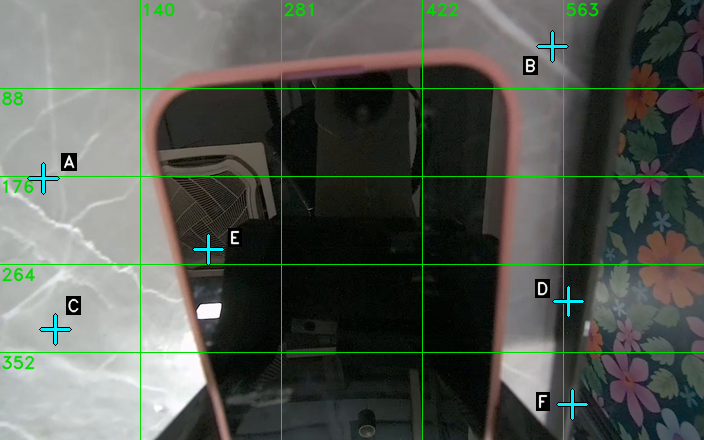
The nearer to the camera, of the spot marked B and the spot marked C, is the spot marked B.
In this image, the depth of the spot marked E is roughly 0.073m.
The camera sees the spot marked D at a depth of 0.099m.
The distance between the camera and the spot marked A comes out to 0.093m.
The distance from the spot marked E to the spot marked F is 0.112m.
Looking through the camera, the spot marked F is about 0.101m away.
